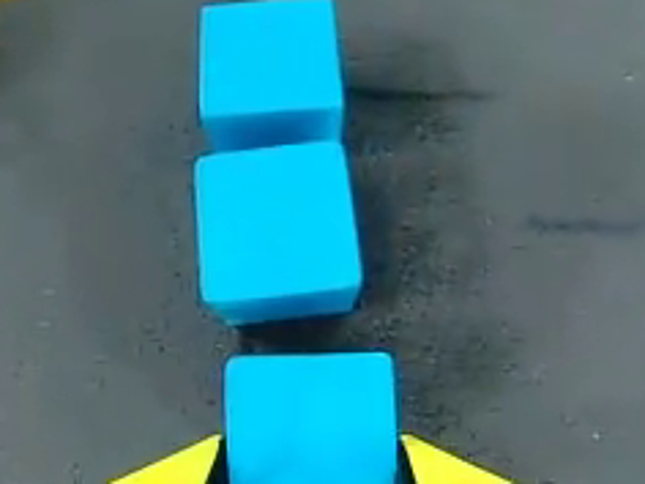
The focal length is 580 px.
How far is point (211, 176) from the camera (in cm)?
11.0
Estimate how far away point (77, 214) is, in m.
0.139
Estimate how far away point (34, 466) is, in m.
0.120
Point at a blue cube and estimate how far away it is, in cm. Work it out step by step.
Position in the image: (307, 436)
Edges: (225, 440), (400, 435)
Apparent size = sqrt((400 - 225)^2 + (440 - 435)^2) = 175 px
Actual size ≈ 3.0 cm
Distance from the camera = focal length * actual size / apparent size = 580 * 3.0 / 175 = 9.9 cm
